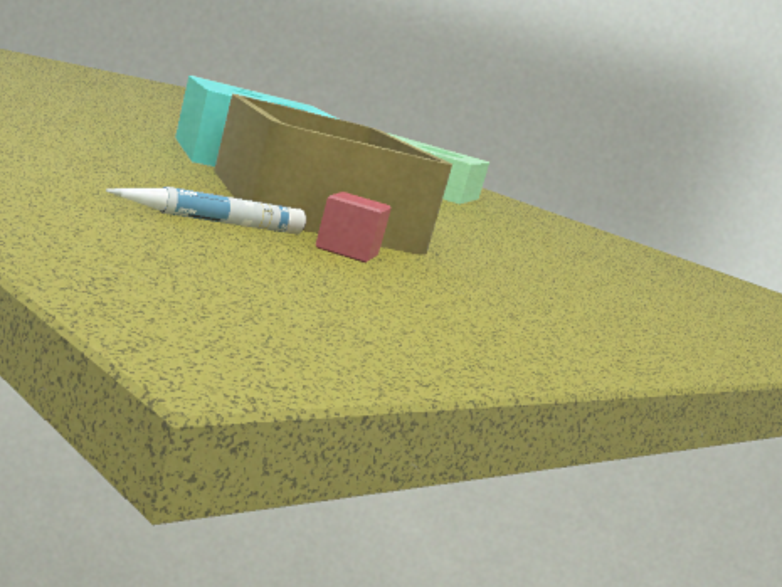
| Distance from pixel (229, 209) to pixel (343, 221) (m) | 0.057 m |
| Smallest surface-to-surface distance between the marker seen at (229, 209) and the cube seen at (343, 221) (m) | 0.012 m |
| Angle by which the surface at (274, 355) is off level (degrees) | 0° |
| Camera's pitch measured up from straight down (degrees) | 78° |
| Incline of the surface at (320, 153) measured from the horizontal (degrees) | 90° |
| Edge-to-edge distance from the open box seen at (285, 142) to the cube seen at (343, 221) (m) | 0.017 m |
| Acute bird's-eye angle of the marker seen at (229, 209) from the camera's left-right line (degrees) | 32° |
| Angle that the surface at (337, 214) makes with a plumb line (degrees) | 0° |
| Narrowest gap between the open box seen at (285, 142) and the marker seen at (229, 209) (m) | 0.008 m |
